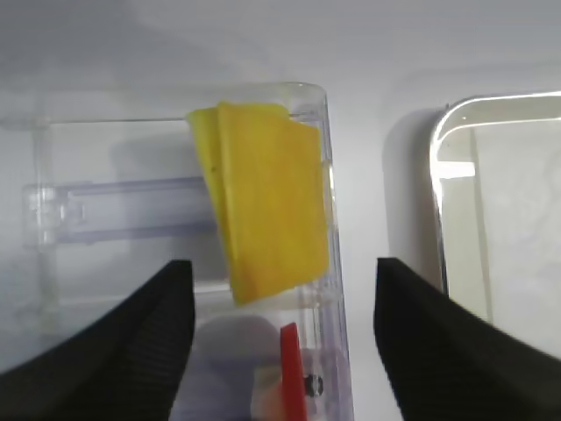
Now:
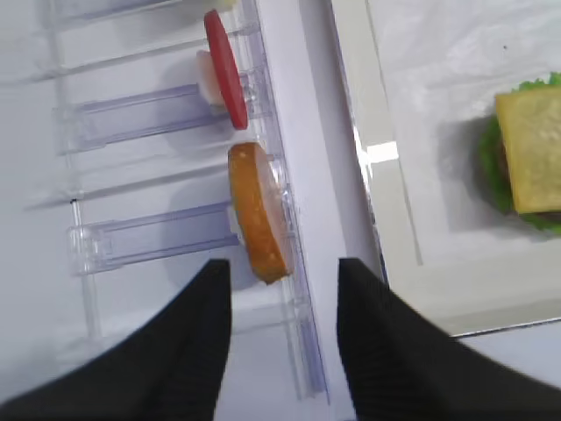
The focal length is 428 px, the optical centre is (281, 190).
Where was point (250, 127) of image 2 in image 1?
out of view
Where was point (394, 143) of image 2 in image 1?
out of view
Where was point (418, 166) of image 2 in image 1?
out of view
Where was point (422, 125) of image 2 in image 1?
out of view
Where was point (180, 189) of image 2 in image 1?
out of view
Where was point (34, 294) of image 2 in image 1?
out of view
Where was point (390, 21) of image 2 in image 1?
[514, 304]
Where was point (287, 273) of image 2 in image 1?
out of view
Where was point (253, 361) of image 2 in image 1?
out of view
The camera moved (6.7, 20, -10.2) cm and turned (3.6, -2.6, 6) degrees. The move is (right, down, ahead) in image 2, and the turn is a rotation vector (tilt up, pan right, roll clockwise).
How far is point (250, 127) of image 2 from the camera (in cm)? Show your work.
Match in image 1: out of view, so can't triangulate
Depth ≈ 34.8 cm
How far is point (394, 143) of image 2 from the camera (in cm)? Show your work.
Match in image 1: out of view, so can't triangulate
Depth ≈ 33.5 cm
